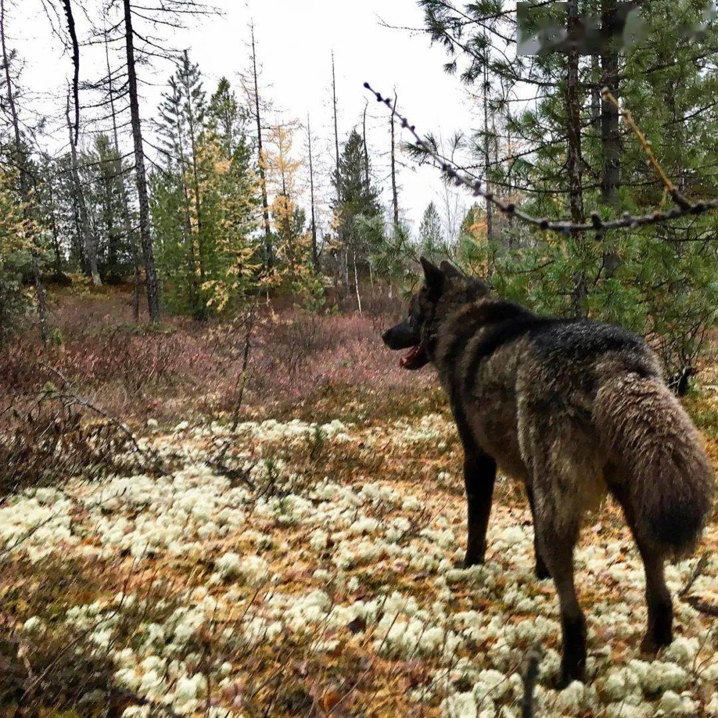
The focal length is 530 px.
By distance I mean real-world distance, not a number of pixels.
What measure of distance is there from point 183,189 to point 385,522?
74.8 ft

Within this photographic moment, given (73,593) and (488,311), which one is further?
(488,311)

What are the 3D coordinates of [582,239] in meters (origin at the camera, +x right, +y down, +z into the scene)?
(2.81, -1.51, 6.72)

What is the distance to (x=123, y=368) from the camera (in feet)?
34.1

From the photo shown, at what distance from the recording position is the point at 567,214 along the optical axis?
769cm

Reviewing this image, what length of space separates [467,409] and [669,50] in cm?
613

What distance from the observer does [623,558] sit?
4281 mm

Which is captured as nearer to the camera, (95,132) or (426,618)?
(426,618)

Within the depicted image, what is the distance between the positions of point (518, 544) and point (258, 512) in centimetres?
230

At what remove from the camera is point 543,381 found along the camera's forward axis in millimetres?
2918

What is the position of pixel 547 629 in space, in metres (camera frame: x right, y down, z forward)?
(1.14, 1.64, 3.23)

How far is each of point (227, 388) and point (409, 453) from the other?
4.62 m

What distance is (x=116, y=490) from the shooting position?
5.05m

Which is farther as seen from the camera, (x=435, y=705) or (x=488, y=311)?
(x=488, y=311)

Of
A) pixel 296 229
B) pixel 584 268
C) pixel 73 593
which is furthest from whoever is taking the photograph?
pixel 296 229

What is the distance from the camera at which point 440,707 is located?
2.59 m

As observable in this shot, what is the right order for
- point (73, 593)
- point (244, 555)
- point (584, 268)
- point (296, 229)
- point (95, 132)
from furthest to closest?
point (296, 229) → point (95, 132) → point (584, 268) → point (244, 555) → point (73, 593)

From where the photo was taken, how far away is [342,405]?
31.4ft

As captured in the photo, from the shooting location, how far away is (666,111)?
7.67 m

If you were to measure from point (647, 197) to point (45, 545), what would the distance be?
10.8 metres

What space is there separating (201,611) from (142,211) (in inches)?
690

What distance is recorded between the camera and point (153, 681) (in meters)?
2.52

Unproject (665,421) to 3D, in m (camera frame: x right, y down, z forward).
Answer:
(1.39, 0.28, 2.42)
